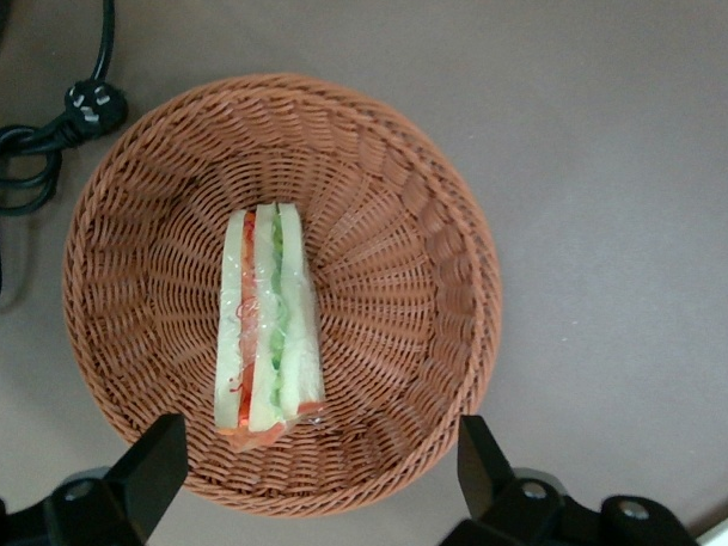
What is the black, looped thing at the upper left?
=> It is a black power cord with a plug.
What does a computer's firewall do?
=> It monitors network traffic and blocks connections that break its rules.
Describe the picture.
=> A wrapped sandwich lies in a round brown wicker basket on a grey surface, with a black cord at the upper left and two black gripper fingers at the bottom.
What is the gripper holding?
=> Nothing, it's open and empty.
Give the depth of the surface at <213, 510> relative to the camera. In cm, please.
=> 39.1
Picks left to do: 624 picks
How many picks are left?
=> There are 624 picks left.
